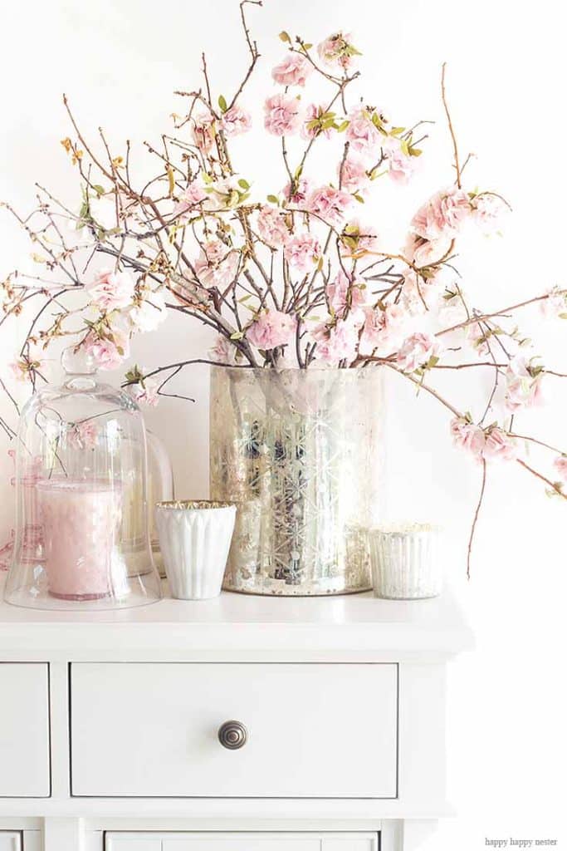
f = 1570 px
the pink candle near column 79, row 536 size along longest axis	0.11 metres
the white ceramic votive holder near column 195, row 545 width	0.07 metres
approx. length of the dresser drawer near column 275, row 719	0.29 metres
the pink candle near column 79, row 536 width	0.07 metres
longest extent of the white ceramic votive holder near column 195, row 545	0.09 metres
